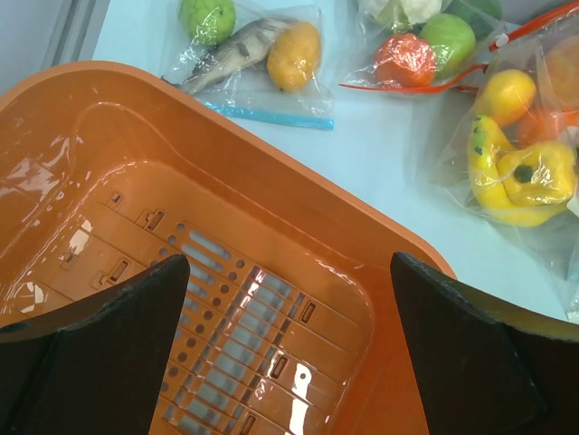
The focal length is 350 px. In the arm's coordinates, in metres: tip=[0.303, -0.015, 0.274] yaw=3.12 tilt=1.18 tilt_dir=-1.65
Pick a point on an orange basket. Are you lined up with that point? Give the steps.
Orange basket: at (271, 181)
Going straight down, the gripper lands at: (257, 293)
Gap right in the picture ≈ 0.006 m
Gap up in the picture ≈ 0.087 m
Picture right, in the arm's axes = (cos(yaw), sin(yaw)) = (cos(3.12), sin(3.12)) = (-1.000, 0.022)
Picture up, in the arm's axes = (-sin(yaw), cos(yaw)) = (-0.022, -1.000)
Move = gap right × picture right + gap up × picture up = 0.006 × (-1.000, 0.022) + 0.087 × (-0.022, -1.000) = (-0.008, -0.087) m
Goal = tip + move = (0.303, -0.015) + (-0.008, -0.087) = (0.295, -0.102) m
Distance to move = √((-0.008)² + (-0.087)²) = 0.087 m
Lined up (within 0.02 m)? 0.087 ≥ 0.02, so no
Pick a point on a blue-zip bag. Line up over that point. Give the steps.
Blue-zip bag: at (259, 62)
Going straight down, the gripper lands at: (257, 293)
Gap right in the picture ≈ -0.003 m
Gap up in the picture ≈ 0.291 m
Picture right, in the arm's axes = (cos(yaw), sin(yaw)) = (cos(3.12), sin(3.12)) = (-1.000, 0.022)
Picture up, in the arm's axes = (-sin(yaw), cos(yaw)) = (-0.022, -1.000)
Move = gap right × picture right + gap up × picture up = -0.003 × (-1.000, 0.022) + 0.291 × (-0.022, -1.000) = (-0.003, -0.291) m
Goal = tip + move = (0.303, -0.015) + (-0.003, -0.291) = (0.300, -0.306) m
Distance to move = √((-0.003)² + (-0.291)²) = 0.291 m
Already lined up (within 0.02 m)? 0.291 ≥ 0.02, so no
